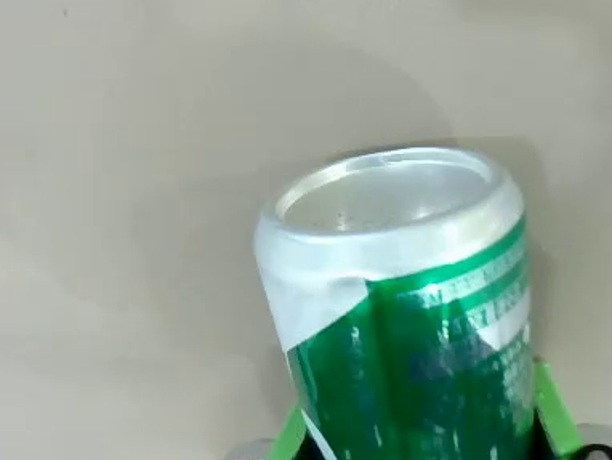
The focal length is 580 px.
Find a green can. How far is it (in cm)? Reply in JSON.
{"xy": [401, 297], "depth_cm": 9.3}
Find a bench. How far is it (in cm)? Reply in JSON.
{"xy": [112, 8], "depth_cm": 13.5}
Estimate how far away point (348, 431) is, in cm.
10.3
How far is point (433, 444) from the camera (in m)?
0.100
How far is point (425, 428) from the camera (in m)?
0.099
